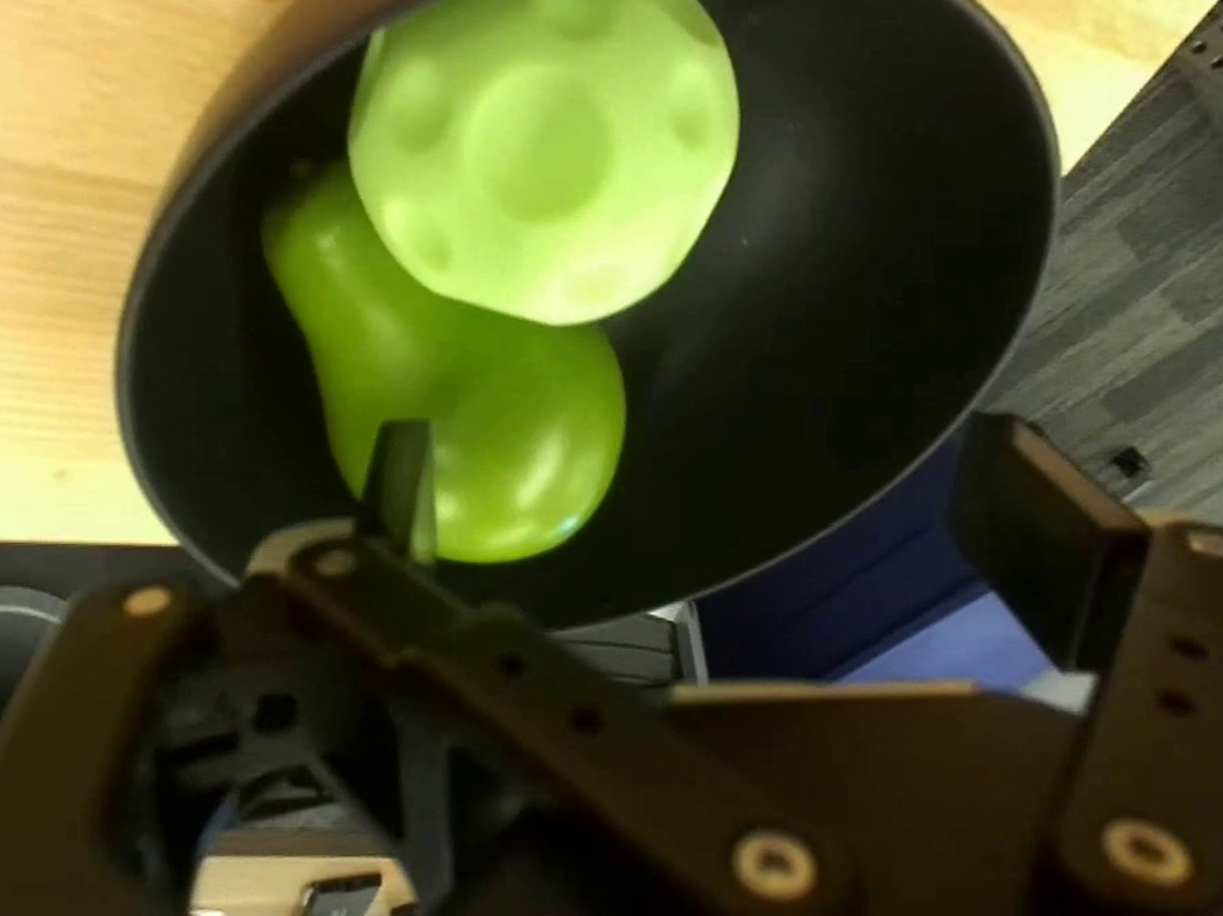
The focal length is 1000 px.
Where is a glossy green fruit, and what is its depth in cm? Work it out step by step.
Location: (504, 441)
Edges: (284, 298), (599, 503)
Size in pixels = sqrt((599 - 284)**2 + (503 - 298)**2) = 376 px
True size ~ 7.7 cm
Depth = focal length * true size / size in pixels = 1000 * 7.7 / 376 = 20.5 cm
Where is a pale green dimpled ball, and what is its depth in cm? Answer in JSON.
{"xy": [544, 141], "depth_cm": 15.2}
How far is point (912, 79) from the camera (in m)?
0.176
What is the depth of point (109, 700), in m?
0.090
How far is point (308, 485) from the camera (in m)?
0.218
